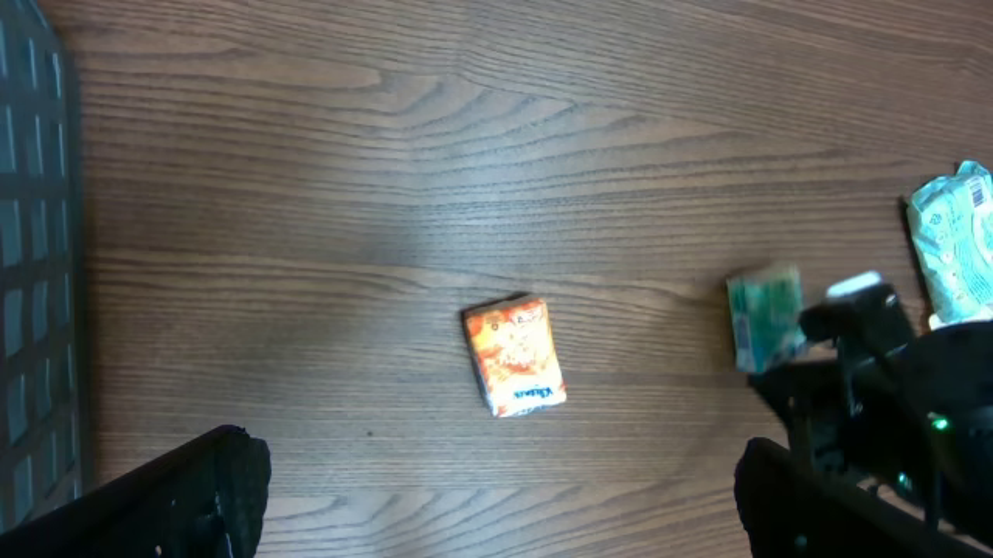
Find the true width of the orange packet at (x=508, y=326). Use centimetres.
5.1 centimetres
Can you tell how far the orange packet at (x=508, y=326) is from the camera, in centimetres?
32.5 centimetres
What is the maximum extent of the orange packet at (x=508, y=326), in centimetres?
7.8 centimetres
